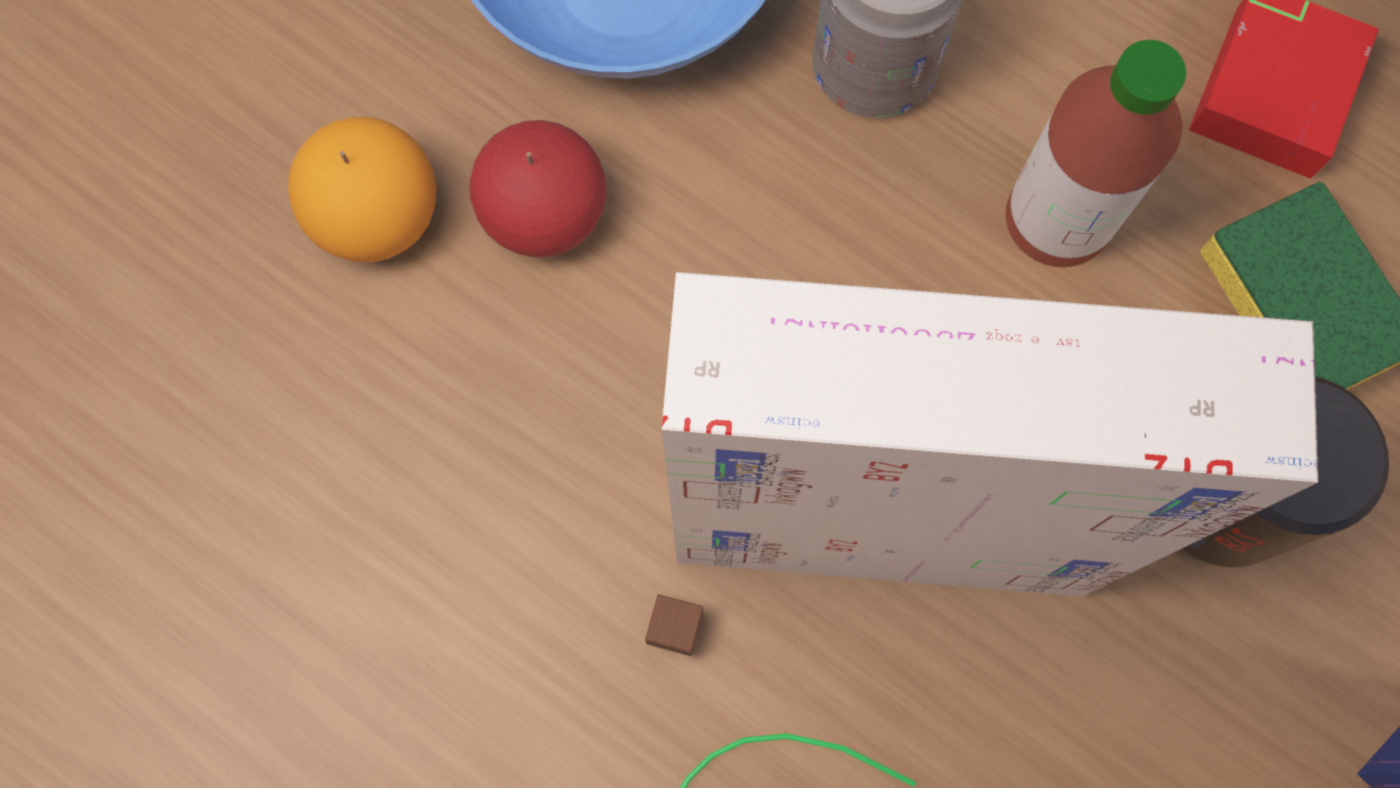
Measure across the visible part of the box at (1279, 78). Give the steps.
Actual size ≈ 7.5 cm
Edge pixels: (1219, 54), (1350, 106)
Apparent size = √((1350 - 1219)² + (106 - 54)²) = 141 px
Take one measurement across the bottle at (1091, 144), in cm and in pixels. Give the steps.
Actual size ≈ 5.7 cm
Edge pixels: (1052, 115), (1148, 187)
Apparent size = √((1148 - 1052)² + (187 - 115)²) = 120 px
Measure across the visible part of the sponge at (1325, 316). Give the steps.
Actual size ≈ 10.3 cm
Edge pixels: (1257, 211), (1366, 379)
Apparent size = √((1366 - 1257)² + (379 - 211)²) = 200 px
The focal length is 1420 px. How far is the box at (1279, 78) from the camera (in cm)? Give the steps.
Depth = focal length × actual size / apparent size = 1420 × 7.5 / 141 = 75.5 cm
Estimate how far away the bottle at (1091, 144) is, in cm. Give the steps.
Depth = focal length × actual size / apparent size = 1420 × 5.7 / 120 = 67.5 cm
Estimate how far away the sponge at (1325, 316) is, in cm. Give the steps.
Depth = focal length × actual size / apparent size = 1420 × 10.3 / 200 = 73.1 cm
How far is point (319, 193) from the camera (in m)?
0.719
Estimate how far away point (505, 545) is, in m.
0.738
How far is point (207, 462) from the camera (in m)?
0.750
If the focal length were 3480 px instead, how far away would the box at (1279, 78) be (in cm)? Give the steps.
Depth = focal length × actual size / apparent size = 3480 × 7.5 / 141 = 185.1 cm
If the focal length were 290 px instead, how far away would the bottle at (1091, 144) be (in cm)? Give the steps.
Depth = focal length × actual size / apparent size = 290 × 5.7 / 120 = 13.8 cm
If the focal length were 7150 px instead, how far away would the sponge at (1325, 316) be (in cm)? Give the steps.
Depth = focal length × actual size / apparent size = 7150 × 10.3 / 200 = 368.2 cm
